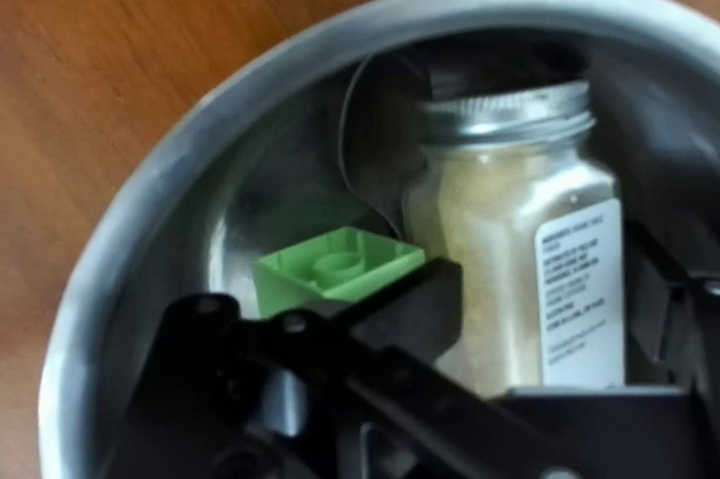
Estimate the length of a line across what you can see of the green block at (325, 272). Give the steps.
Actual size ~ 4.1 cm
Opposite edges: (255, 296), (409, 245)
Apparent size = sqrt((409 - 255)**2 + (296 - 245)**2) = 162 px
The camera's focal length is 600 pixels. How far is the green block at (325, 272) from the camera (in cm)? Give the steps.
Distance from the camera = focal length * actual size / apparent size = 600 * 4.1 / 162 = 15.2 cm
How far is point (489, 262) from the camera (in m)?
0.143
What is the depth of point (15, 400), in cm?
16.9
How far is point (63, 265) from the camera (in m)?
0.163
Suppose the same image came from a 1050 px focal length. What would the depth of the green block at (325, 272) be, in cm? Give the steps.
Distance from the camera = focal length * actual size / apparent size = 1050 * 4.1 / 162 = 26.6 cm
